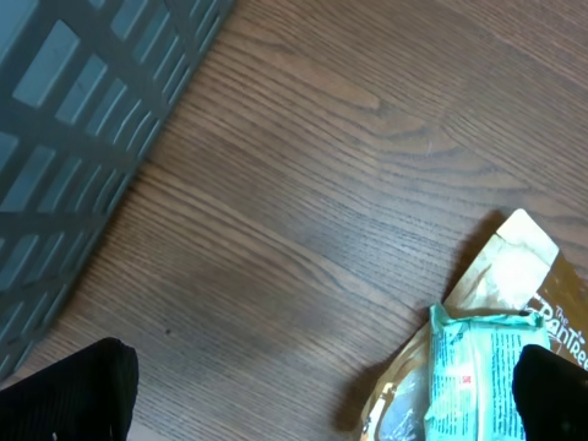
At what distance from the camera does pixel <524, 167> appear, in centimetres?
I'd estimate 29.0 centimetres.
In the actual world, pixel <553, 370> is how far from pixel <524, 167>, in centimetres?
About 25.5 centimetres.
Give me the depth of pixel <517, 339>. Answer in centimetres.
About 23.6 centimetres from the camera.
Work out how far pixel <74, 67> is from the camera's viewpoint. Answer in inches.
Its depth is about 5.8 inches.
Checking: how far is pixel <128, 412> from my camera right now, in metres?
0.099 metres from the camera.
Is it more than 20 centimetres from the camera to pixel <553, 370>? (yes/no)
No.
